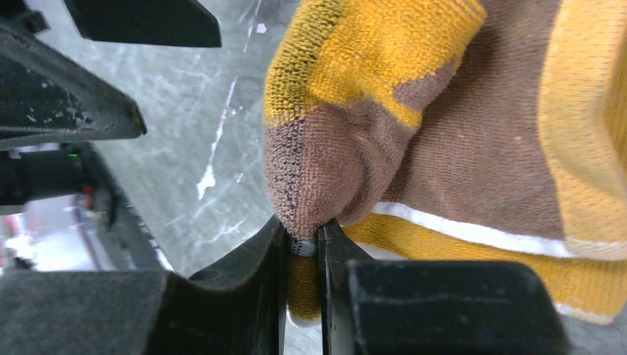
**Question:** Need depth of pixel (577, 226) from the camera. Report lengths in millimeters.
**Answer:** 102 millimeters

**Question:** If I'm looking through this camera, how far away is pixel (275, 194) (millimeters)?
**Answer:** 116 millimeters

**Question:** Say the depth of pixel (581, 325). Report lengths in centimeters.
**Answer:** 12.0 centimeters

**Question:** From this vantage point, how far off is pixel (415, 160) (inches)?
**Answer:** 5.4 inches

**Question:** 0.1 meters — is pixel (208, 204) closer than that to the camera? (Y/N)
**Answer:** N

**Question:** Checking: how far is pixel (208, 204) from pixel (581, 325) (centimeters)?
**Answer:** 24.5 centimeters

